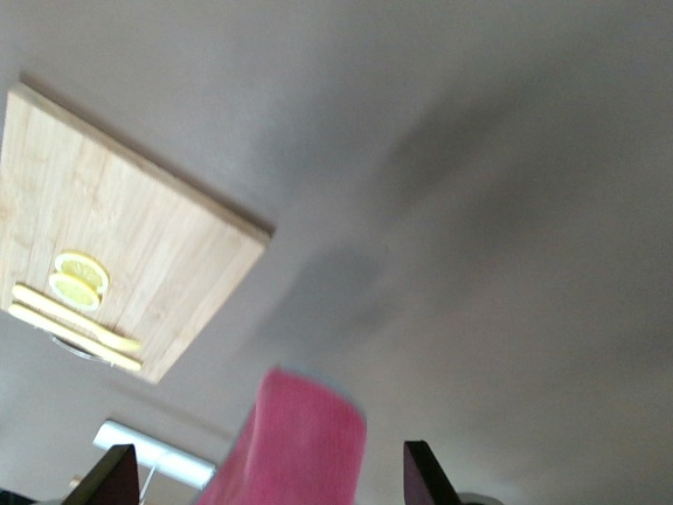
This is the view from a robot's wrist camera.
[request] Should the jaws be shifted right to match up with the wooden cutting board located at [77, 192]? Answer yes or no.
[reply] No
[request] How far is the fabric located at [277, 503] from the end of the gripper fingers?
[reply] 8.1 centimetres
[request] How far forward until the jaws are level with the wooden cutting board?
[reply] 25.8 centimetres
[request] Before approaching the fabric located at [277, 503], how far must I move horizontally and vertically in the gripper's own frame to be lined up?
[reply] Left by 0.1 centimetres, down by 5.8 centimetres
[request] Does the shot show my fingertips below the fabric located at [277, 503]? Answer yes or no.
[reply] No
